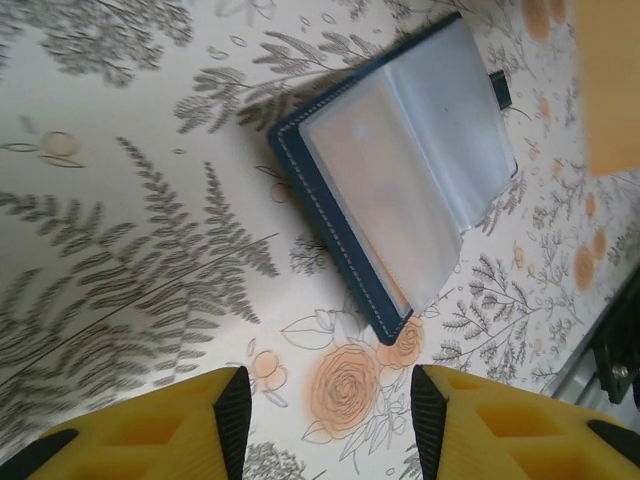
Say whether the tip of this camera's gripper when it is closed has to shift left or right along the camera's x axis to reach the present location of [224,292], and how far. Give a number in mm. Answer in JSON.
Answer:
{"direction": "left", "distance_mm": 38}

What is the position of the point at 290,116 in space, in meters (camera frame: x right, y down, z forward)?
(-0.012, -0.044, 0.139)

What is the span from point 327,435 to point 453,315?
0.098m

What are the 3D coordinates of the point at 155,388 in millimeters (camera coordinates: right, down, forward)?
(-55, 48, 126)

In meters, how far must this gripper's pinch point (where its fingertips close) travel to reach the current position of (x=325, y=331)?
0.073

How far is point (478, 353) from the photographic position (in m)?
0.233

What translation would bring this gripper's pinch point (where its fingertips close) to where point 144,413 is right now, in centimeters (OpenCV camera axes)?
(-3.4, -0.3, -2.5)

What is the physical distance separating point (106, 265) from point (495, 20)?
0.267 metres

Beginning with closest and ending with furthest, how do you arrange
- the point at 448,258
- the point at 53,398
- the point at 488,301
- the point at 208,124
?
the point at 53,398
the point at 208,124
the point at 448,258
the point at 488,301

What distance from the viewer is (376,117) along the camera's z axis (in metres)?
0.173

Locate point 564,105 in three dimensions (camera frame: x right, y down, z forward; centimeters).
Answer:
(19.2, -10.7, 30.7)

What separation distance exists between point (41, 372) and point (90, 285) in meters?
0.027

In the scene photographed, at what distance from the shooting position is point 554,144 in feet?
0.968

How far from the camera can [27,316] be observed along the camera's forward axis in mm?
107

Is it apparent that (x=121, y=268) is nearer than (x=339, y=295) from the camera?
Yes

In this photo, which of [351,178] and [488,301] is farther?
[488,301]

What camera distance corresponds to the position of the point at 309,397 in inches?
6.36

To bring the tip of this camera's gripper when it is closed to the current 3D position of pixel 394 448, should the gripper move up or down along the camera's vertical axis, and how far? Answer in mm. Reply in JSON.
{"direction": "down", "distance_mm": 68}

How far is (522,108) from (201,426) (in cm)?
28.6

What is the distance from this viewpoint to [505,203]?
0.253 m

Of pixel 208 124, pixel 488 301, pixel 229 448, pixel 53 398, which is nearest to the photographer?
pixel 229 448

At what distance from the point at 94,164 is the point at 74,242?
2.4 cm

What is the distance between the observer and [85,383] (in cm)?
11.5

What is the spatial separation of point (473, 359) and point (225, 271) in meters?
0.164

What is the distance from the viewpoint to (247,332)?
145 millimetres

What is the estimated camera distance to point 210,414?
0.067 meters

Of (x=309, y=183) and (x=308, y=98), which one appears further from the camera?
(x=308, y=98)
